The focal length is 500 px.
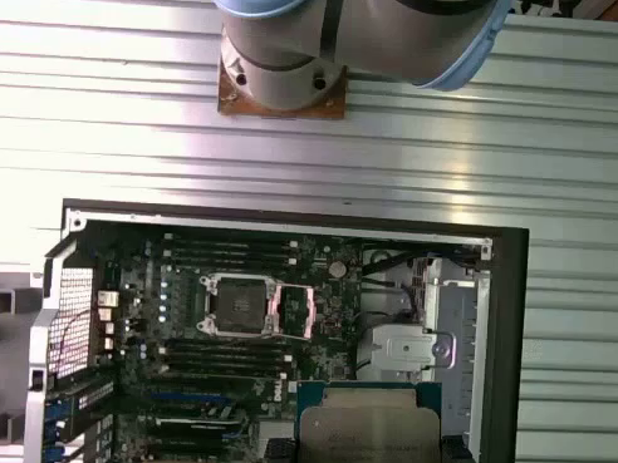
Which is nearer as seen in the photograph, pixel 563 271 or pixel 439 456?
pixel 439 456

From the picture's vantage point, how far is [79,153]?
1.470 feet

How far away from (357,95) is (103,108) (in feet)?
0.745

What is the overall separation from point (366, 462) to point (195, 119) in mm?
363

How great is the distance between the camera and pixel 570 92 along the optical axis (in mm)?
487

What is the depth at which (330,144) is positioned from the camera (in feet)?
1.492

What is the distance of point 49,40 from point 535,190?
46.2 cm

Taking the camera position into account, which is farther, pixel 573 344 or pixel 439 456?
pixel 573 344

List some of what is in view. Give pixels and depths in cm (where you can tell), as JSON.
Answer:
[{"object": "cpu", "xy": [368, 458], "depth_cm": 14.6}, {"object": "green board", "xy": [334, 334]}]

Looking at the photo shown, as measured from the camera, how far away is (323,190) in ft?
1.468

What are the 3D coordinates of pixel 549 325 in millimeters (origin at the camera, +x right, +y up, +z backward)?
(215, -84, -428)

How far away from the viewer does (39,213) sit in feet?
1.460

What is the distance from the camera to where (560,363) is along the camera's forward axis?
422mm

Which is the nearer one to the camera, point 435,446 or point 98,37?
point 435,446

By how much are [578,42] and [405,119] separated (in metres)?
0.198

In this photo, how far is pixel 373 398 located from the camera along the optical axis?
0.153 m

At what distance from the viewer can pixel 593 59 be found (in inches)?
19.24

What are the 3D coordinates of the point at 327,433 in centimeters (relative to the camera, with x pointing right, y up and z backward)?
(0.6, -6.2, -14.9)
